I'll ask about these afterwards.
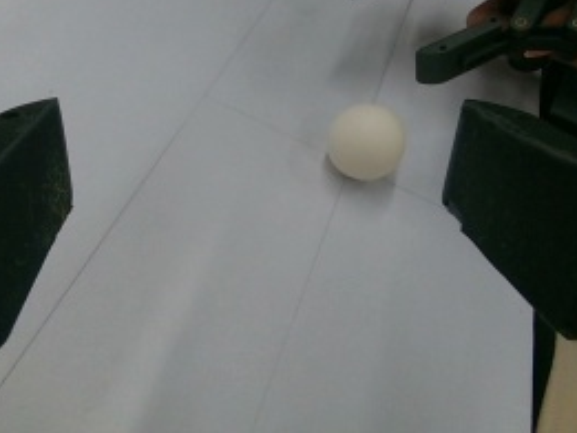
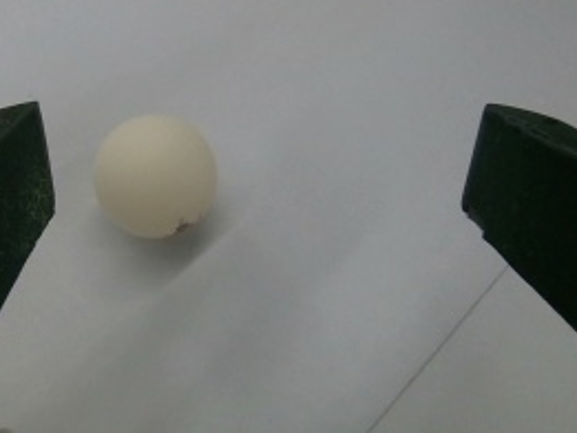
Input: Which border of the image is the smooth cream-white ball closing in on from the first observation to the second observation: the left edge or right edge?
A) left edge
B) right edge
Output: A
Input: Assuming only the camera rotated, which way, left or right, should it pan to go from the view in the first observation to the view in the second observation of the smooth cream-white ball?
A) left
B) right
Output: B
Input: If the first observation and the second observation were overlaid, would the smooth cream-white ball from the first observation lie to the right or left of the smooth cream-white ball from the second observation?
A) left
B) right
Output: B
